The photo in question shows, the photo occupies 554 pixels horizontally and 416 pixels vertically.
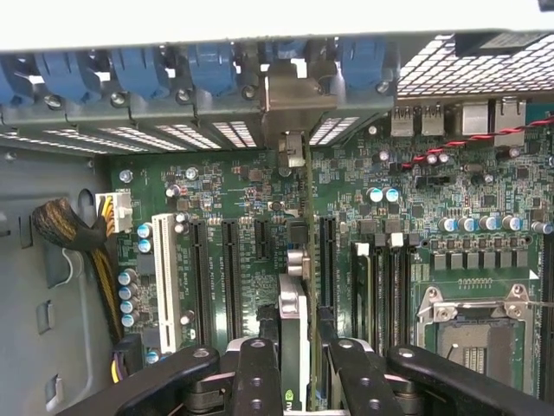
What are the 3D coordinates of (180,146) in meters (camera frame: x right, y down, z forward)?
(-0.051, -0.035, 0.181)

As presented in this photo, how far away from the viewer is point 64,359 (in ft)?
0.57

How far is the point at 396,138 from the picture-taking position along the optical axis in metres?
0.21

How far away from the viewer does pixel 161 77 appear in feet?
0.31

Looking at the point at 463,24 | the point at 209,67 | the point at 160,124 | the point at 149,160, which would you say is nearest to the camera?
the point at 463,24

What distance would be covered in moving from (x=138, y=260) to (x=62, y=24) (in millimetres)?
171

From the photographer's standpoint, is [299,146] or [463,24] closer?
[463,24]

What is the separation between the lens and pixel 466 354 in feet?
0.72

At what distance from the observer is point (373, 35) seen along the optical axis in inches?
2.57

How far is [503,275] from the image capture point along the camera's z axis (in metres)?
0.22

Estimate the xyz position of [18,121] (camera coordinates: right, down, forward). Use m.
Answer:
(-0.081, -0.028, 0.106)

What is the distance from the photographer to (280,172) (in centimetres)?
21.3

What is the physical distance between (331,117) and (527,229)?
17.7 centimetres

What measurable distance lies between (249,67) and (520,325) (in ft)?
0.78

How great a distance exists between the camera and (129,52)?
0.289 ft

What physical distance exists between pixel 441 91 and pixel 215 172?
13.3cm

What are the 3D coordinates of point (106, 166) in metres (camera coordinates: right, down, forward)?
(-0.107, -0.029, 0.215)

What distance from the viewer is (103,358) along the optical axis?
0.691 feet

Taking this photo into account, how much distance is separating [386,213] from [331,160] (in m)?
0.05

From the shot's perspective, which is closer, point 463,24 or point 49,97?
point 463,24

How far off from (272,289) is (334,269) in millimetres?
42

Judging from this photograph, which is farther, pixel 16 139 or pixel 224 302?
pixel 224 302

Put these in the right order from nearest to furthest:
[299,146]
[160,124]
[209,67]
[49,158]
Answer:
[209,67] < [160,124] < [299,146] < [49,158]
